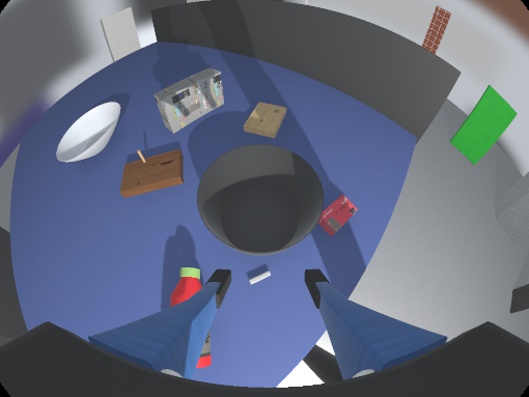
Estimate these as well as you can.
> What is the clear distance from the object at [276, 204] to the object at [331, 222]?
25 mm
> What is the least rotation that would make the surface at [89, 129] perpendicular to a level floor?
49°
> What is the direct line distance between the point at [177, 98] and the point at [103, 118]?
316 mm
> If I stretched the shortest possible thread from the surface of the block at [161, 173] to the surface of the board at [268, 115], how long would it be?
153 mm
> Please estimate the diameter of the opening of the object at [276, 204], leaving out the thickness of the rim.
170 mm
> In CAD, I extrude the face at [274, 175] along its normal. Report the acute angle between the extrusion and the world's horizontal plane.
14°
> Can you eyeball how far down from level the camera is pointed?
60°
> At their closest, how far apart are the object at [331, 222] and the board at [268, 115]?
200 mm
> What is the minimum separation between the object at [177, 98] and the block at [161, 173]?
86 mm
